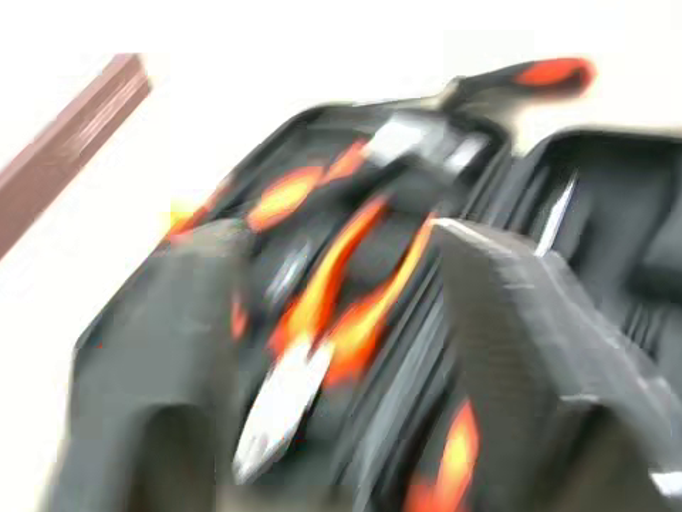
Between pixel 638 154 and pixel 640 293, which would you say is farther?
pixel 638 154

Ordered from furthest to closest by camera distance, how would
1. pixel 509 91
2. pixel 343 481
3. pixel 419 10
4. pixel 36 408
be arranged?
pixel 419 10, pixel 509 91, pixel 36 408, pixel 343 481

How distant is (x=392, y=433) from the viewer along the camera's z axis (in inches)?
7.67

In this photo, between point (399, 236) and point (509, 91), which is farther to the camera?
point (509, 91)

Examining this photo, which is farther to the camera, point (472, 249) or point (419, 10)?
point (419, 10)

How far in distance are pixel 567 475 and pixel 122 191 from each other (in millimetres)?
381

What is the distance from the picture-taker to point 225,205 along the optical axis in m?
0.305

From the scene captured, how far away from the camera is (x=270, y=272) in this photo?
10.55 inches

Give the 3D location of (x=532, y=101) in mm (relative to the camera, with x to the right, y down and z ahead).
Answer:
(124, -100, 376)

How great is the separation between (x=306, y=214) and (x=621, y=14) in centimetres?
31.6

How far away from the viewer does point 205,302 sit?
70 millimetres

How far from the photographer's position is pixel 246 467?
20.3 cm

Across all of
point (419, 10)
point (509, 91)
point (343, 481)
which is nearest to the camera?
point (343, 481)

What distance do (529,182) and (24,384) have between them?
0.275 metres

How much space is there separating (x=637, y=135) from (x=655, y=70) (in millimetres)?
110

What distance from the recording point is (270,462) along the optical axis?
20.2cm

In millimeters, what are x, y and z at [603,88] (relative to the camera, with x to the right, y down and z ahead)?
(167, -107, 371)

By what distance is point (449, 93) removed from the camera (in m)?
0.401

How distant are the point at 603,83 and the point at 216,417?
1.248 ft

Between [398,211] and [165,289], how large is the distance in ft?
0.720

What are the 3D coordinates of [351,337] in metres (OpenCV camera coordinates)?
(0.004, 0.034, 0.231)

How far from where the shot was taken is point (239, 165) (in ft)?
1.067

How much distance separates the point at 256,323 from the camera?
0.249 m
